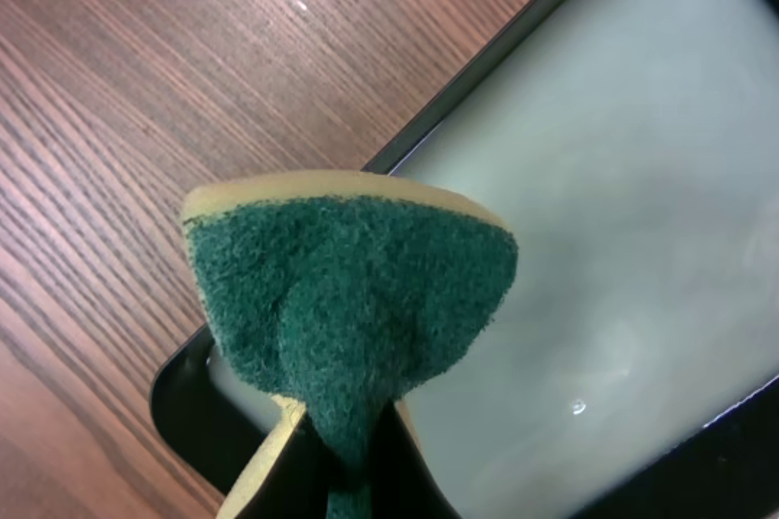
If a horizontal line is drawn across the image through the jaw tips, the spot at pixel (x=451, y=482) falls below it.
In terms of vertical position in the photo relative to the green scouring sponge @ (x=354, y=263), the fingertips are further down.
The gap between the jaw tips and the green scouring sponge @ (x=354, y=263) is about 4 cm.
